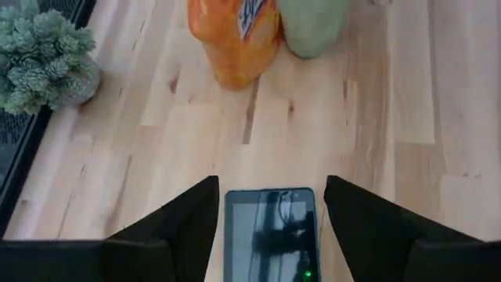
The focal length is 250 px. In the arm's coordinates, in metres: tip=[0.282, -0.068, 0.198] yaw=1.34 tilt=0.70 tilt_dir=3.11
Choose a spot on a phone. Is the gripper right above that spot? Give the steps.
Phone: pixel (270, 215)
Where the gripper would land: (292, 216)
Error right in the image ≈ -0.028 m
Error up in the image ≈ 0.003 m
Image right, in the arm's axes = (cos(yaw), sin(yaw)) = (cos(1.34), sin(1.34)) = (0.229, 0.973)
Image up, in the arm's axes = (-sin(yaw), cos(yaw)) = (-0.973, 0.229)
Move = error right × image right + error up × image up = -0.028 × (0.229, 0.973) + 0.003 × (-0.973, 0.229) = (-0.009, -0.027) m
Target = tip + move = (0.282, -0.068) + (-0.009, -0.027) = (0.273, -0.095) m
Distance to move = √((-0.009)² + (-0.027)²) = 0.028 m
Lined up (within 0.02 m)? 0.028 ≥ 0.02, so no
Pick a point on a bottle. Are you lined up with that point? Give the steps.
Bottle: pixel (233, 24)
Where the gripper would land: (292, 216)
Error right in the image ≈ -0.050 m
Error up in the image ≈ 0.200 m
Image right, in the arm's axes = (cos(yaw), sin(yaw)) = (cos(1.34), sin(1.34)) = (0.229, 0.973)
Image up, in the arm's axes = (-sin(yaw), cos(yaw)) = (-0.973, 0.229)
Move = error right × image right + error up × image up = -0.050 × (0.229, 0.973) + 0.200 × (-0.973, 0.229) = (-0.206, -0.003) m
Target = tip + move = (0.282, -0.068) + (-0.206, -0.003) = (0.076, -0.071) m
Distance to move = √((-0.206)² + (-0.003)²) = 0.206 m
Lined up (within 0.02 m)? 0.206 ≥ 0.02, so no
